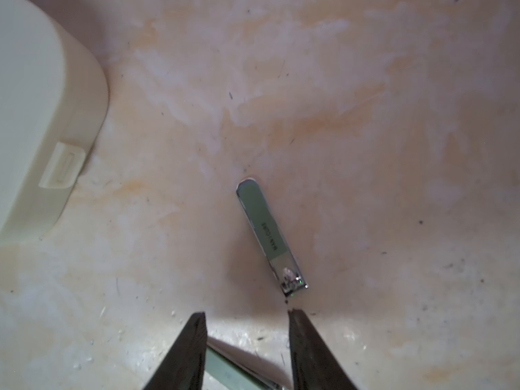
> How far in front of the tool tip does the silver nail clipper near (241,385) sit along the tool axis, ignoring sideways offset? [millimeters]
6 millimeters
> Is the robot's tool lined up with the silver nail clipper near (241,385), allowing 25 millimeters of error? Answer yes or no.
No
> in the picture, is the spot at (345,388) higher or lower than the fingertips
Lower
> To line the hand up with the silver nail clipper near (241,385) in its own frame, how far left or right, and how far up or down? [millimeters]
2 millimeters left, then 47 millimeters down
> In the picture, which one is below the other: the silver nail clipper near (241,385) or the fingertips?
The silver nail clipper near (241,385)
